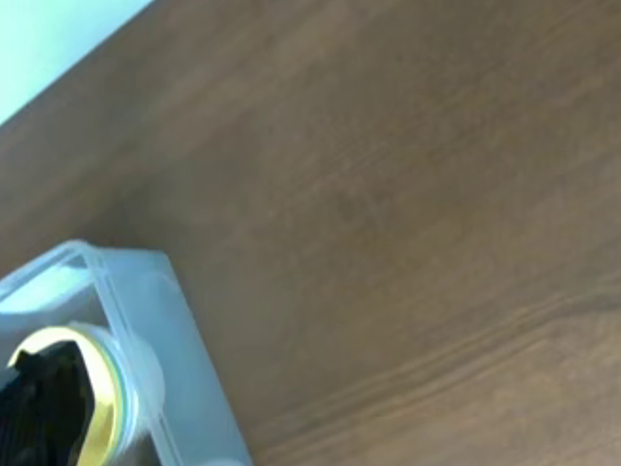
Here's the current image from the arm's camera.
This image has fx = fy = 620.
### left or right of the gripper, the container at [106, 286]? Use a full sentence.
To reach the container at [106, 286], the hand has to go left.

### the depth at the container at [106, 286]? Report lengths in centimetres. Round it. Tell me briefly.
The camera depth at the container at [106, 286] is 44 cm.

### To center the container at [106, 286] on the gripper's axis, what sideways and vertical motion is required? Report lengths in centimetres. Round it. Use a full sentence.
Move the gripper 20 cm to the left and 20 cm down.

